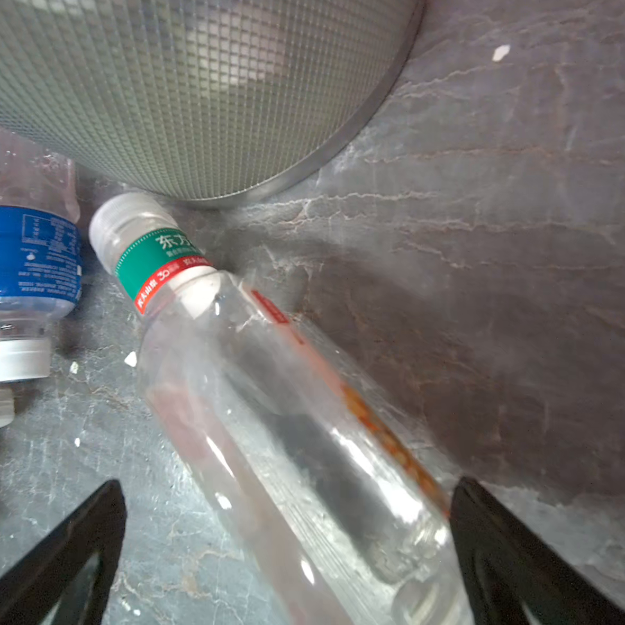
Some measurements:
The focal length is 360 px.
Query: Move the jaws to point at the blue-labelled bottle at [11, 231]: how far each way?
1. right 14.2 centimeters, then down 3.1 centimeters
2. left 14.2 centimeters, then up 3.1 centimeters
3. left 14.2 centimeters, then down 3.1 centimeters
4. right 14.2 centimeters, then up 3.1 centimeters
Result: 2.
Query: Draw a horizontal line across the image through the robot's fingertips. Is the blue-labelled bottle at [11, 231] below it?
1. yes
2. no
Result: 2.
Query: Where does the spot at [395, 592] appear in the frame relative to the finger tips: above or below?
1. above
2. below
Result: 2.
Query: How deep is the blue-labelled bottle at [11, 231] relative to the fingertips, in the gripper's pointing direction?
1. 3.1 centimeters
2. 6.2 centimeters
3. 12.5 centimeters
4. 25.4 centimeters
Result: 3.
